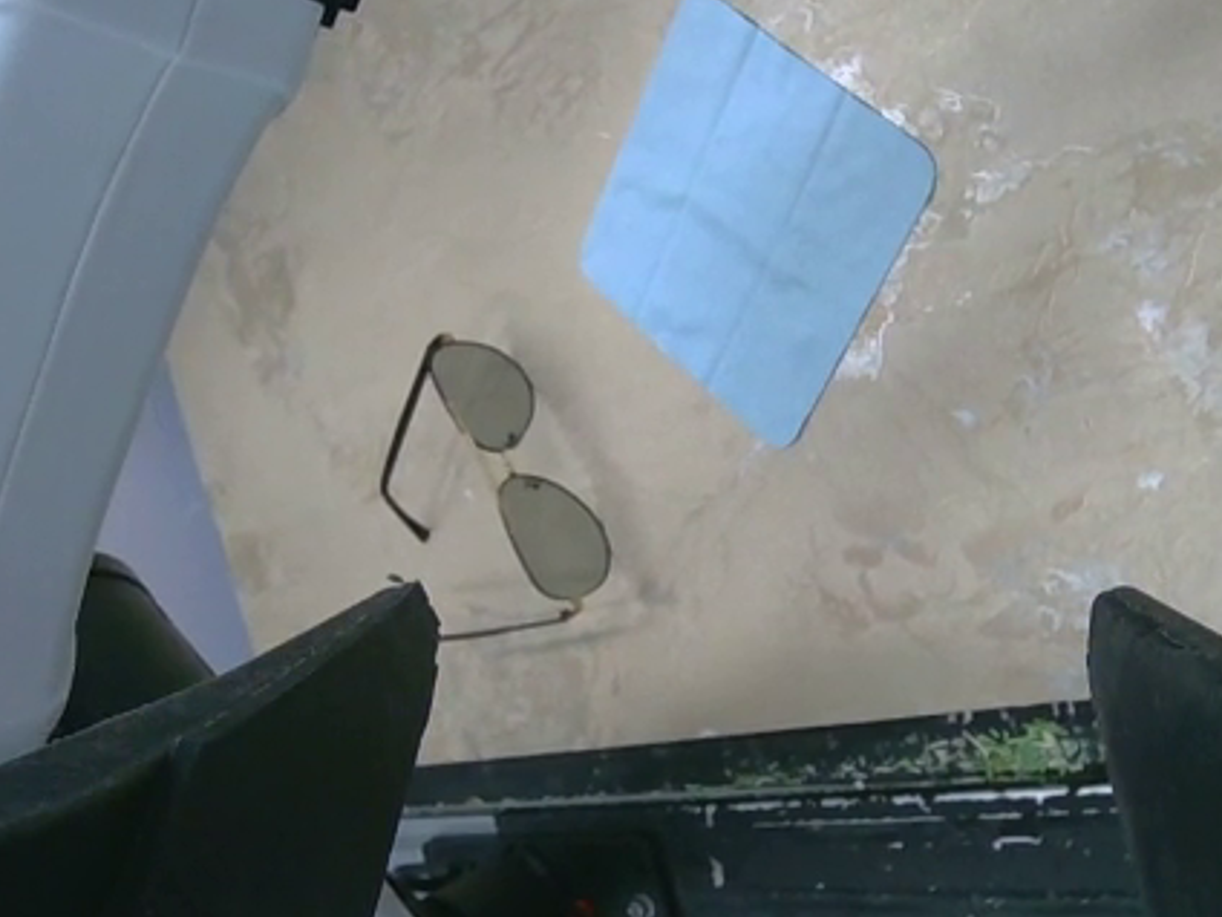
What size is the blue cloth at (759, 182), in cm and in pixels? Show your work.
True size ≈ 13.4 cm
Endpoints: (666, 352), (821, 72)
Size in the image = √((821 − 666)² + (352 − 72)²) = 320 px
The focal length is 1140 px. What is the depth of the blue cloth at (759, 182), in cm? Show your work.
Distance = focal length × true size / size in the image = 1140 × 13.4 / 320 = 47.7 cm
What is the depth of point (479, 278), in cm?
55.8
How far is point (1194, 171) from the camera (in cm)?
34.8
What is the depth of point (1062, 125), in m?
0.370
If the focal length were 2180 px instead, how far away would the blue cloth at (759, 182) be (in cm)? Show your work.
Distance = focal length × true size / size in the image = 2180 × 13.4 / 320 = 91.3 cm
